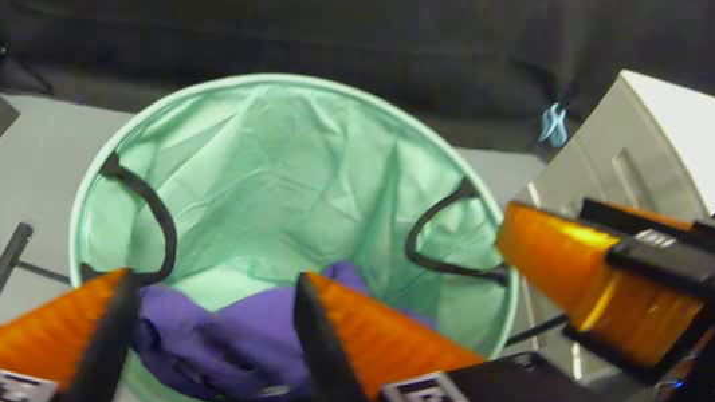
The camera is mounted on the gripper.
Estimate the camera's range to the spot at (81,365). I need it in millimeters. 83 millimeters
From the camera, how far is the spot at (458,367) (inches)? 4.2 inches
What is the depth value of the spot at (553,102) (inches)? 35.0 inches
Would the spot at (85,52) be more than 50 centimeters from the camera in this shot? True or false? true
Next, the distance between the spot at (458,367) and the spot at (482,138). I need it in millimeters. 962 millimeters
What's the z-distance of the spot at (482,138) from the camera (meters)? 1.006 meters
